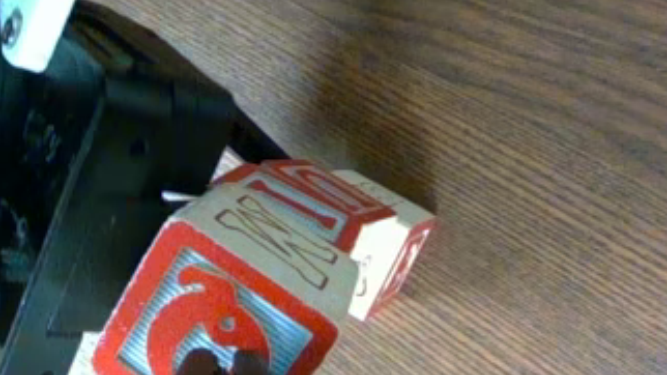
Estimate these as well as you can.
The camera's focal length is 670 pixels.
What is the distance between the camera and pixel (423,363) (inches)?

8

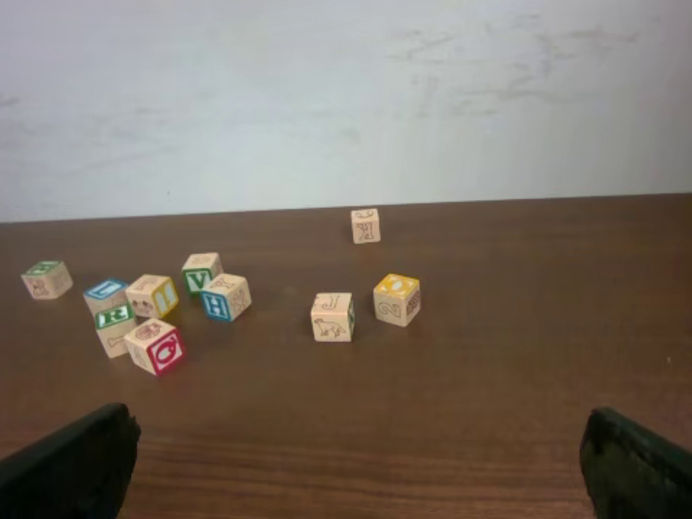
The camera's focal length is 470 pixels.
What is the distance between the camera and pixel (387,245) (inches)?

21

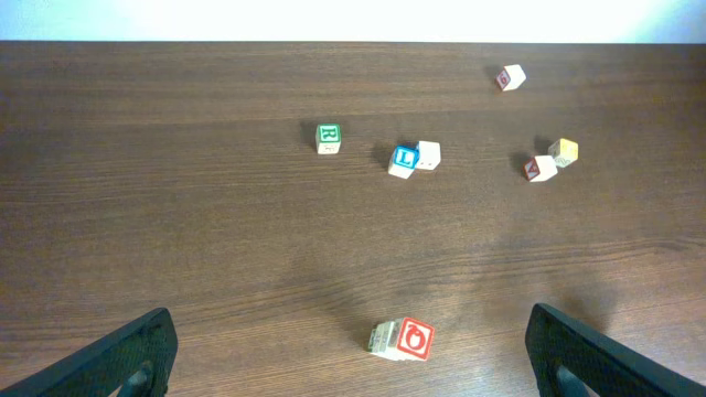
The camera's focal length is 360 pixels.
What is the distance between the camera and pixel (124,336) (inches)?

3

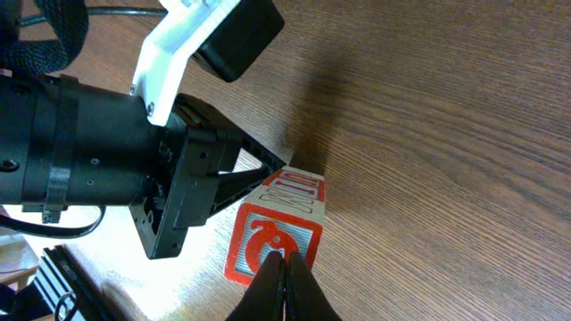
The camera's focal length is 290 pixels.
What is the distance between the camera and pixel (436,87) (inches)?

7

